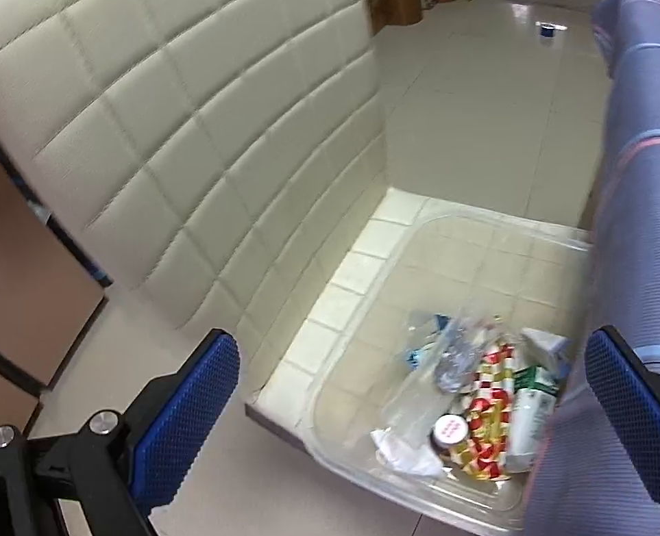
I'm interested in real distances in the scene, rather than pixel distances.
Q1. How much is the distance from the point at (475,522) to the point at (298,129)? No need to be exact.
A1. 39 centimeters

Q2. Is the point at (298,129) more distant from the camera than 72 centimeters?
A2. no

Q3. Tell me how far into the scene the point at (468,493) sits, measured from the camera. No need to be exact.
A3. 39 centimeters

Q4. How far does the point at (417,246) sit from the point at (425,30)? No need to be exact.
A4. 201 centimeters

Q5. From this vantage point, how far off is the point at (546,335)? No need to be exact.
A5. 41 centimeters

